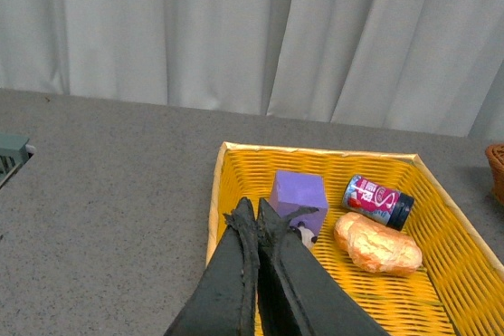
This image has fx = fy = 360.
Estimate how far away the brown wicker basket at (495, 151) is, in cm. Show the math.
Real size ~ 7.7 cm
Edges: (494, 144), (494, 195)
Apparent size = 195 - 144 = 51 px
Depth = focal length * real size / apparent size = 360 * 7.7 / 51 = 54.4 cm
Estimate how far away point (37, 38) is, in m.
0.675
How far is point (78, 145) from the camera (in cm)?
59.6
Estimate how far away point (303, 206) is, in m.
0.409
